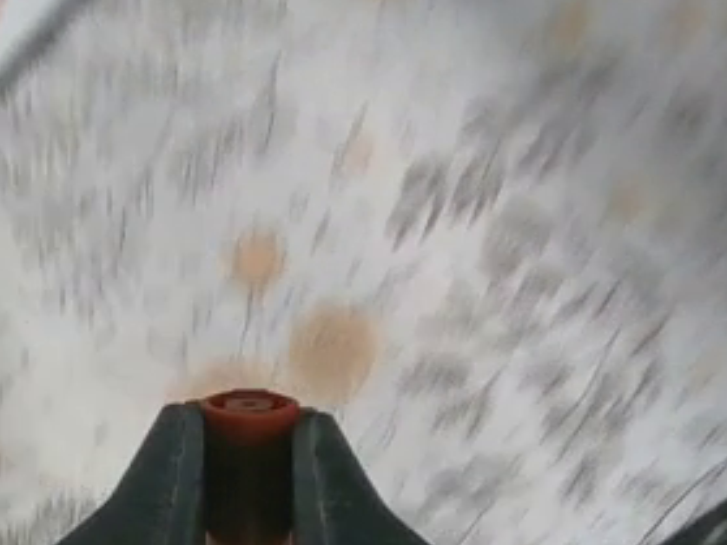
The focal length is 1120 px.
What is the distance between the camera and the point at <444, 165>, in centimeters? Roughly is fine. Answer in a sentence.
It's about 37 centimeters away.

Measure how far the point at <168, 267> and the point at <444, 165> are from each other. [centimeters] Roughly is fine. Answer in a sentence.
The distance is about 10 centimeters.

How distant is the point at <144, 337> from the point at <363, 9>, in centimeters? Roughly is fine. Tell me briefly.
roughly 13 centimeters

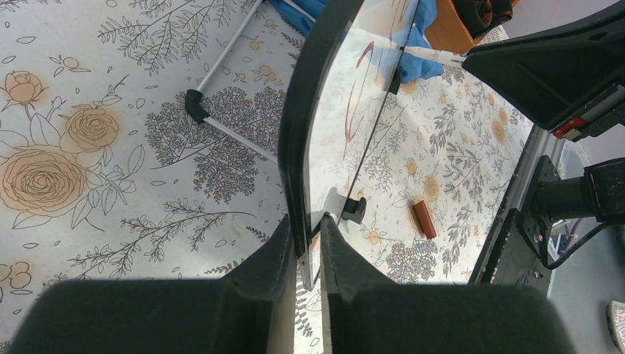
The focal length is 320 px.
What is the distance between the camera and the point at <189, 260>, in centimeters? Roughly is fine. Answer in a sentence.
It's about 21 centimeters away.

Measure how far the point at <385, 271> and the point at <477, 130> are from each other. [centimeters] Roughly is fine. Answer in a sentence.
The distance is about 29 centimeters.

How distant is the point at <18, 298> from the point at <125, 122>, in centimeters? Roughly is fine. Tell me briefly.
roughly 11 centimeters

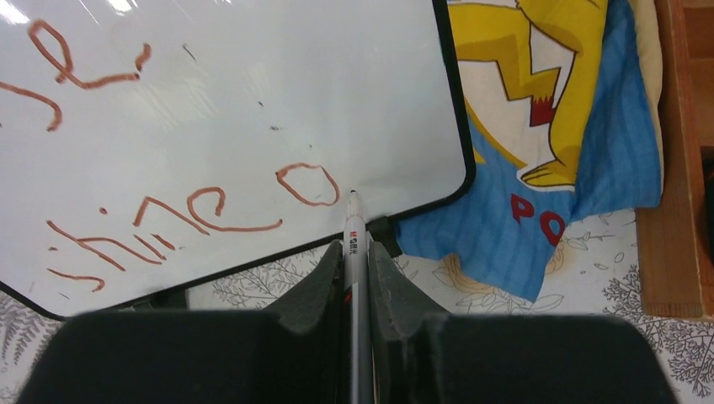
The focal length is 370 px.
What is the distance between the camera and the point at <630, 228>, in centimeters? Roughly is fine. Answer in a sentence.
It's about 22 centimeters away.

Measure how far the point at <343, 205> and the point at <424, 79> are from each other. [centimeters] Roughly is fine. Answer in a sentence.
The distance is about 8 centimeters.

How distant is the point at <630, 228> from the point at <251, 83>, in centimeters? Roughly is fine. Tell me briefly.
roughly 23 centimeters

